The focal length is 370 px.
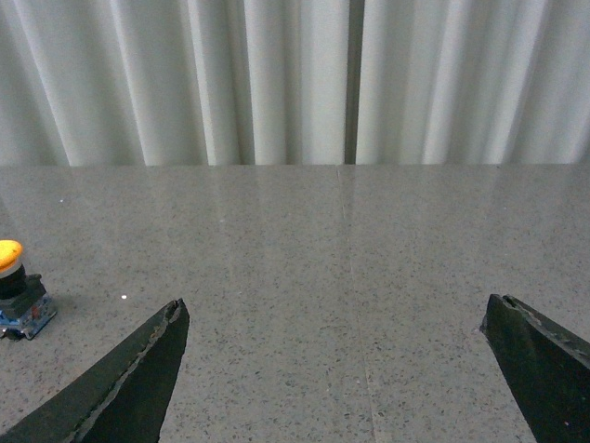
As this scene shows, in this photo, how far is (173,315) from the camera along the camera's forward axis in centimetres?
9.0

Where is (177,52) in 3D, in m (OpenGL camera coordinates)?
(-0.196, 0.281, -0.615)

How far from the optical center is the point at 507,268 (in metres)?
0.39

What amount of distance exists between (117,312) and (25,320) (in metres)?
0.07

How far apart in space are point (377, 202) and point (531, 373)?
452mm

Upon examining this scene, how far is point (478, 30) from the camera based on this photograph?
566 mm

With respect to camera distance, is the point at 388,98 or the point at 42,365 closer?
the point at 42,365

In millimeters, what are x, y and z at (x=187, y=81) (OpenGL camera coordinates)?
(-186, 242, -641)

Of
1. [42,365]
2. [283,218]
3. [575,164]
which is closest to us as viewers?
[42,365]

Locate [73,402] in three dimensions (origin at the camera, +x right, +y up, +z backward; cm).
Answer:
(-3.8, -3.1, -6.3)

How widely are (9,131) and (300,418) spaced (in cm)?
72.8

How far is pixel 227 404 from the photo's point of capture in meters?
0.26

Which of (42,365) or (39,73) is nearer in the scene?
(42,365)

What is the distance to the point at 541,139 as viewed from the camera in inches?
25.63

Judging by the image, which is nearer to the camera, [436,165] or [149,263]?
[149,263]

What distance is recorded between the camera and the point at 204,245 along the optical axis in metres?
0.43

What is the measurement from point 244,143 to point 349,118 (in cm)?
19.6

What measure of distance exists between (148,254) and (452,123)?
1.707 feet

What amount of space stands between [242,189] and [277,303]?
0.27 m

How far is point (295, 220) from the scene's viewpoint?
1.589 feet

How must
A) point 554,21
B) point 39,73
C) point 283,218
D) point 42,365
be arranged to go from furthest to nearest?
point 39,73
point 554,21
point 283,218
point 42,365

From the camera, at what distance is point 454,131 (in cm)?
64.1

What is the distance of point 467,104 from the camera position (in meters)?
0.63
